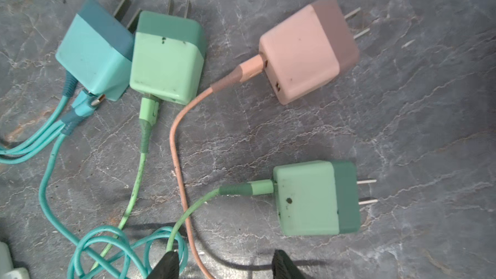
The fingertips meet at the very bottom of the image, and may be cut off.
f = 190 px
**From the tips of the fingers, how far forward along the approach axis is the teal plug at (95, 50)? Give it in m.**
roughly 0.077 metres

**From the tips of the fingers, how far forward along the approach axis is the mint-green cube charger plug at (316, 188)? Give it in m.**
roughly 0.031 metres

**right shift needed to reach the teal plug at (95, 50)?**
no

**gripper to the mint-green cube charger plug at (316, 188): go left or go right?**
right

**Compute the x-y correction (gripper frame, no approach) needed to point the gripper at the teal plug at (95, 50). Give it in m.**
left: 0.088 metres, then up: 0.094 metres

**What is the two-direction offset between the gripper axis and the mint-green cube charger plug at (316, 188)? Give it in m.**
right: 0.054 metres, then up: 0.024 metres

